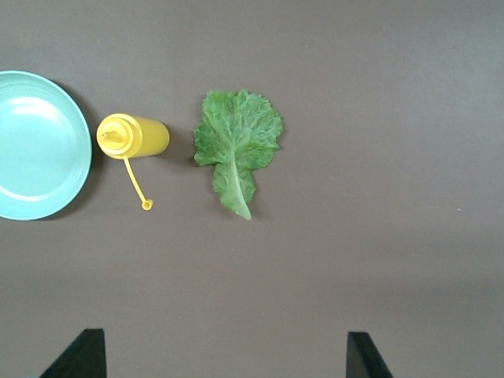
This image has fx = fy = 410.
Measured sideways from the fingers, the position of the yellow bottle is eleven centimetres left.
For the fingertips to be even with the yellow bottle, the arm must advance twenty-seven centimetres.
